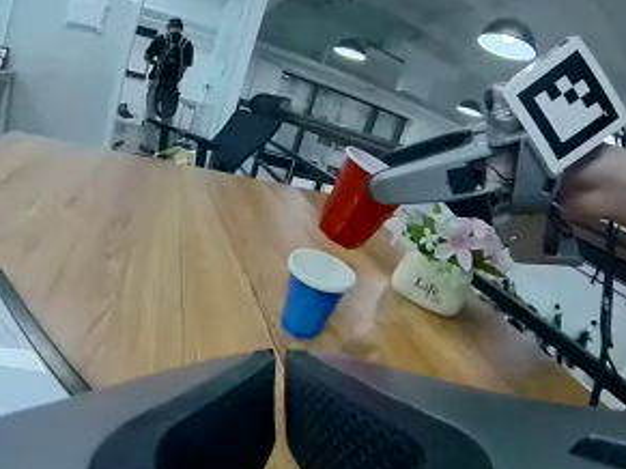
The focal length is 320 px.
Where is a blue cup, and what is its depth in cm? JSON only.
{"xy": [317, 293], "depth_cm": 32.2}
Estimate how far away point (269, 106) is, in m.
2.122
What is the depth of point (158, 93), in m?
3.798
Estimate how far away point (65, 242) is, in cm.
37.1
